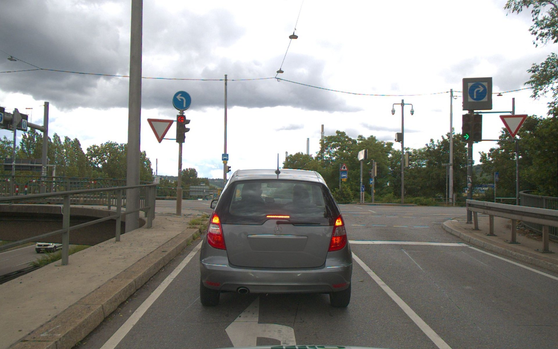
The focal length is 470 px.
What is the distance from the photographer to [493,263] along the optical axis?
28.2 ft

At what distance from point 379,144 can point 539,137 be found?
150ft

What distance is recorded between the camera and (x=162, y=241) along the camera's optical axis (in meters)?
9.22

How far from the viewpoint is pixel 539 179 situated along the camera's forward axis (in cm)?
1507

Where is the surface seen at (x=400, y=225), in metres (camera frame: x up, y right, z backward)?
(-1.70, 3.86, -15.44)

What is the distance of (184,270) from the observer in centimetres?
737

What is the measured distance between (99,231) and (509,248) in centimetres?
1434

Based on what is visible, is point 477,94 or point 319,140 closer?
point 477,94

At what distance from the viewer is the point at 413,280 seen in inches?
280

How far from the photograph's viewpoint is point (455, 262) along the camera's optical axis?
28.1 ft

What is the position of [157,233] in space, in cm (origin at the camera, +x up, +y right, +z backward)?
(-131, -279, -1041)

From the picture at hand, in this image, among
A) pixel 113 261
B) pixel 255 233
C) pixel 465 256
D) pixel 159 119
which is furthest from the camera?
pixel 159 119

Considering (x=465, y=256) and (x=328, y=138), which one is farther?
(x=328, y=138)

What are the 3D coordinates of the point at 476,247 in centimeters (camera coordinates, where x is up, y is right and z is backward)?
(-165, 440, -1070)

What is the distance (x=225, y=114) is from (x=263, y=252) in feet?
138

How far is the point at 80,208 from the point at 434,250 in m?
12.0

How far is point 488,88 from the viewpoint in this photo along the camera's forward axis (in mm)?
15342

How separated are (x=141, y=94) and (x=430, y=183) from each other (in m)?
43.1

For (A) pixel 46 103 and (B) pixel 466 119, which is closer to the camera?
(B) pixel 466 119

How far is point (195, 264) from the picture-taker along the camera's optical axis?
7838 millimetres

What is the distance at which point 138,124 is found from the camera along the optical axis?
11518 millimetres

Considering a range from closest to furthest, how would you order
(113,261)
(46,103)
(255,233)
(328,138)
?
(255,233)
(113,261)
(46,103)
(328,138)

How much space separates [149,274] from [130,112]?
601 cm
